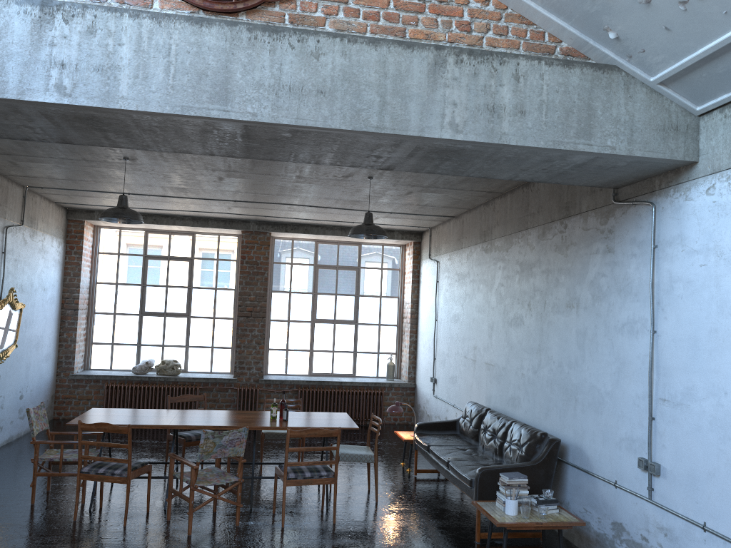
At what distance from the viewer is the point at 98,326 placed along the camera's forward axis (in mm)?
12594

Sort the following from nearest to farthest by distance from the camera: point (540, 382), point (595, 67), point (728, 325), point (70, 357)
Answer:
point (728, 325) → point (595, 67) → point (540, 382) → point (70, 357)

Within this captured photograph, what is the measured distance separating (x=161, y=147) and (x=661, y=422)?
14.8 feet

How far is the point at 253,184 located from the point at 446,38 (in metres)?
4.71

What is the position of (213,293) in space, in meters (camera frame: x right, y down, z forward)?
(-3.12, 0.40, 13.00)

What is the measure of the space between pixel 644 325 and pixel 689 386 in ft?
2.39

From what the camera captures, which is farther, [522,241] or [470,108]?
[522,241]

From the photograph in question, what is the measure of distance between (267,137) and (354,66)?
0.81m

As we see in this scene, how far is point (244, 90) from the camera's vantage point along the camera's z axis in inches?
166

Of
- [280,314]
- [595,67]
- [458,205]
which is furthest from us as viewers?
[280,314]

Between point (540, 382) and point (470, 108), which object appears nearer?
point (470, 108)

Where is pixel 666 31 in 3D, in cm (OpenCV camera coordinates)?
(197, -158, 414)

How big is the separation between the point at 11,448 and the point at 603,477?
26.6 ft

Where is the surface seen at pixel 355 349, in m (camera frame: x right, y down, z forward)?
(-0.22, 1.59, 13.40)

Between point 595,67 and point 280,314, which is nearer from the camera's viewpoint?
point 595,67

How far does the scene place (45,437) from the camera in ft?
32.9

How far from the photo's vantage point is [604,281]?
5.96 meters

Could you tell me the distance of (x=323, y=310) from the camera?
1335cm

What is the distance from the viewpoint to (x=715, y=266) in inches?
177

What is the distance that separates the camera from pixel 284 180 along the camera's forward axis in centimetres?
842

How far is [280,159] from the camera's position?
5244 mm

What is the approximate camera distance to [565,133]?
15.0ft

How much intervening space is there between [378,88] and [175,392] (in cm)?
901
